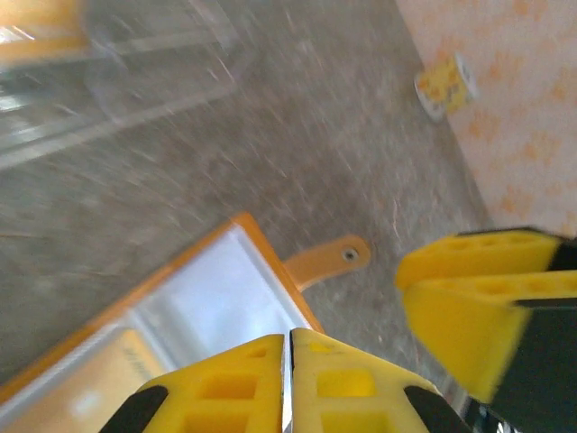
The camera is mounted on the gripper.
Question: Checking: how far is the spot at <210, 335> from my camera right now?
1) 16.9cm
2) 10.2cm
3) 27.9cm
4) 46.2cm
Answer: 1

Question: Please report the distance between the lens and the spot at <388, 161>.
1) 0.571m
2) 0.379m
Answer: 2

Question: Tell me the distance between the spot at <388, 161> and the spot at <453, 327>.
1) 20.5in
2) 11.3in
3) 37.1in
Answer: 2

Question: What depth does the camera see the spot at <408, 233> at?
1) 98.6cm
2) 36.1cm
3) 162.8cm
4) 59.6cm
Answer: 2

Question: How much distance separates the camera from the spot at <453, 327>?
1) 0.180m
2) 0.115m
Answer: 2

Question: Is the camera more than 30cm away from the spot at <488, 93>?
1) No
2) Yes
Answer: 2

